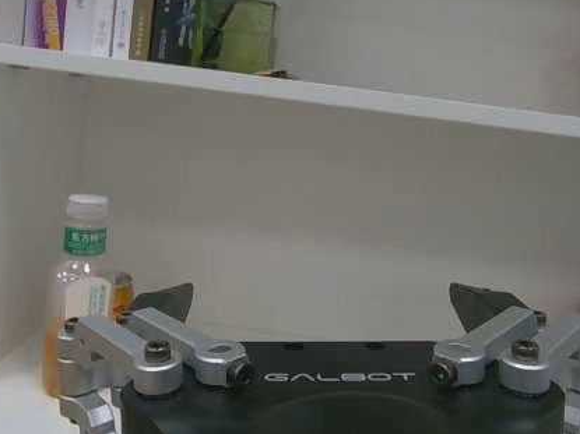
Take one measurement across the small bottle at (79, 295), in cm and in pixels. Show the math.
Actual size: about 6.0 cm
Endpoints: (49, 293), (110, 298)
Size in pixels = sqrt((110 - 49)^2 + (298 - 293)^2) = 61 px
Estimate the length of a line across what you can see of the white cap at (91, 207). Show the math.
Actual size: about 3.9 cm
Endpoints: (67, 207), (108, 207)
Size in pixels = 108 - 67 = 41 px
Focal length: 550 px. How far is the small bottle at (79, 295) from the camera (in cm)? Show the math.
Distance from the camera = focal length * actual size / size in pixels = 550 * 6.0 / 61 = 54.1 cm
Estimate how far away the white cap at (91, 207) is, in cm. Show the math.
Distance from the camera = focal length * actual size / size in pixels = 550 * 3.9 / 41 = 52.3 cm
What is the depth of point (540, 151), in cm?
75.3
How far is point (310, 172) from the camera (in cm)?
76.5
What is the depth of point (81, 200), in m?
0.553
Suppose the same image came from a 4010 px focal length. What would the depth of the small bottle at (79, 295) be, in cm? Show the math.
Distance from the camera = focal length * actual size / size in pixels = 4010 * 6.0 / 61 = 394.4 cm
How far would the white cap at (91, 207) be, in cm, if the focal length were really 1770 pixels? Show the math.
Distance from the camera = focal length * actual size / size in pixels = 1770 * 3.9 / 41 = 168.4 cm
